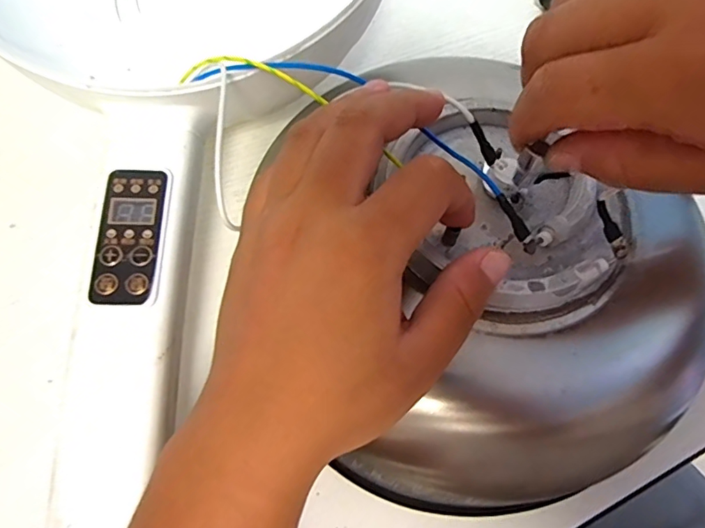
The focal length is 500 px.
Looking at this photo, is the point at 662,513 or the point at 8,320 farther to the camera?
the point at 662,513

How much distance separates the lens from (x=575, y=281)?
0.189m

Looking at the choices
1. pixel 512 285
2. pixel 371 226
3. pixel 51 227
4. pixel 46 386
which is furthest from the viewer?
pixel 51 227

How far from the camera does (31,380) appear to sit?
24.2 cm

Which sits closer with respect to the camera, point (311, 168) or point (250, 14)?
point (311, 168)

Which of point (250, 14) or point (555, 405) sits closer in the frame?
point (555, 405)

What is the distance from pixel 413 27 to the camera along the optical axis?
372mm

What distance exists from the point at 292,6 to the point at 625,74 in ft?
0.816

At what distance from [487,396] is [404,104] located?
12.6 cm

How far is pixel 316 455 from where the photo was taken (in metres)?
0.154

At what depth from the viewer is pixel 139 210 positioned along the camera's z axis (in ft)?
0.721

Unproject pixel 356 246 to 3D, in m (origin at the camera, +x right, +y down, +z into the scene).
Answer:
(0.001, -0.005, 0.149)

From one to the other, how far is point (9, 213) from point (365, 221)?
241 mm

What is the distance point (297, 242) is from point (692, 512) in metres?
0.419

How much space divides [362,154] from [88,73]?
0.238 metres

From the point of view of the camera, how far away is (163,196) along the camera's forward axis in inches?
8.53

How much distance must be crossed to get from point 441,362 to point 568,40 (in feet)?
0.343

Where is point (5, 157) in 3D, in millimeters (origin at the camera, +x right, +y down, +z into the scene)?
(-211, -65, 301)

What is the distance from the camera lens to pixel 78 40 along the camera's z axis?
1.034 feet

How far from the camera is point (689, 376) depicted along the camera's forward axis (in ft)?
0.723

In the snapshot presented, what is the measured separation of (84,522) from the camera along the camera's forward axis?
0.607 ft

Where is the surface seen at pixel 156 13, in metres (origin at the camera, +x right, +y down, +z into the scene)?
(-0.127, -0.163, 0.323)

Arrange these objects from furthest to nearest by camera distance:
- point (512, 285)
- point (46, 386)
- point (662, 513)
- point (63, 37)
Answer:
point (662, 513)
point (63, 37)
point (46, 386)
point (512, 285)
